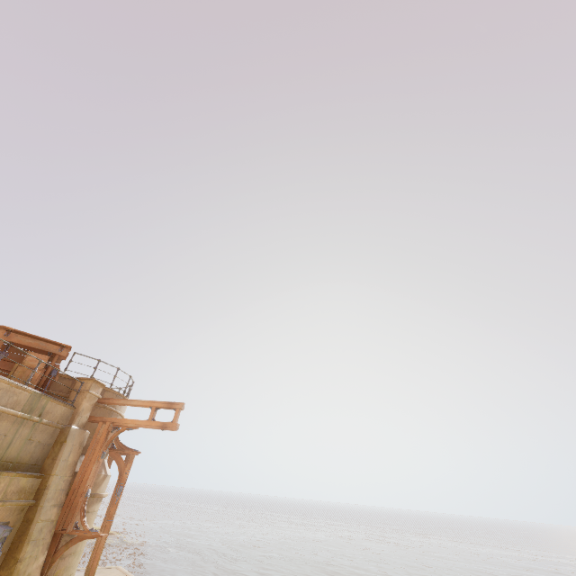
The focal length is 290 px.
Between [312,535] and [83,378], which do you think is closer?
[83,378]

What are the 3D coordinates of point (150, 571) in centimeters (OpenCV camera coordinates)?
(-1212, 2498, 2542)

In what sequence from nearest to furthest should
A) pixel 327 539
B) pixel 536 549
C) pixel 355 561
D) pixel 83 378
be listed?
pixel 83 378 < pixel 355 561 < pixel 327 539 < pixel 536 549

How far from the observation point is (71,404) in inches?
418

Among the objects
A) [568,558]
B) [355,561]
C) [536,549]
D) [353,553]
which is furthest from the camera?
[536,549]

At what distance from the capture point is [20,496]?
8.55 meters

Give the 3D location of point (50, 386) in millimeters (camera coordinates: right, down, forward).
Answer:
(-9013, 3745, 10945)

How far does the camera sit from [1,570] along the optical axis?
316 inches

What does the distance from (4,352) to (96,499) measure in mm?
6687

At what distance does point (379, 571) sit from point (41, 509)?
40.4m

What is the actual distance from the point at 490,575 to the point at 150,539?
45372 millimetres

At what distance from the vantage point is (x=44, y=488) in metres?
9.11

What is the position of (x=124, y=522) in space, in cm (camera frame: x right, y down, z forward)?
(-3004, 4312, 5297)

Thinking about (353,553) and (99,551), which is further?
(353,553)

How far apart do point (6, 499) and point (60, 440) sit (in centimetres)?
189

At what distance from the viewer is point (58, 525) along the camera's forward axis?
31.3ft

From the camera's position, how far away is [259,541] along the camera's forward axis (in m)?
46.7

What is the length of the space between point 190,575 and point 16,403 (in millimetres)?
27480

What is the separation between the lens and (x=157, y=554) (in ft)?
103

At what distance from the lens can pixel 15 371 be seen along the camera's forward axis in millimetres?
9664

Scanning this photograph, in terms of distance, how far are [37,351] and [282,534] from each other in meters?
67.3

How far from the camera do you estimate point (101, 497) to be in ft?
37.6

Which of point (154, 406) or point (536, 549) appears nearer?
point (154, 406)
